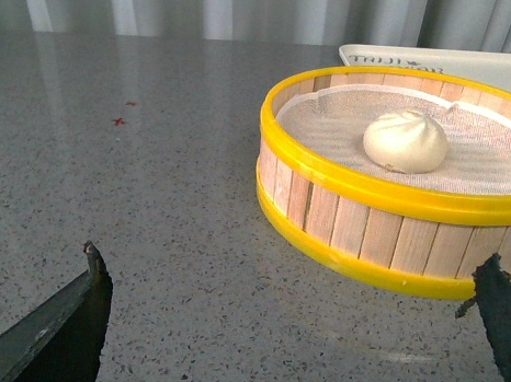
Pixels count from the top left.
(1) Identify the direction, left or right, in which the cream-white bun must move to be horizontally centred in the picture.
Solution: Left
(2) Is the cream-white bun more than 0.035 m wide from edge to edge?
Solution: Yes
